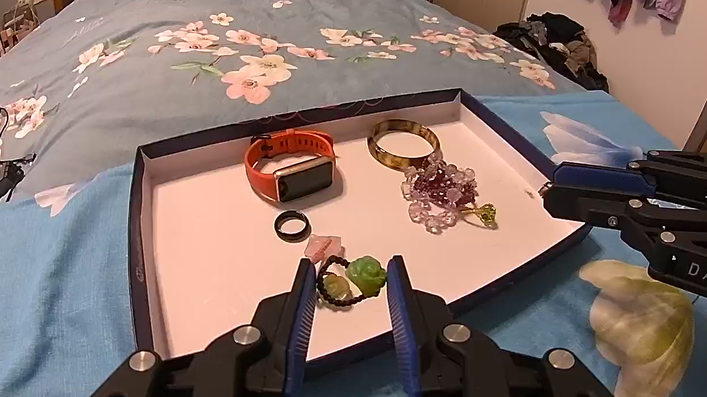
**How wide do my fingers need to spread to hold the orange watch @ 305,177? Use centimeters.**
Somewhere near 6.0 cm.

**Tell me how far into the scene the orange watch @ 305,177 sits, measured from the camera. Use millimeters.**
About 233 mm from the camera.

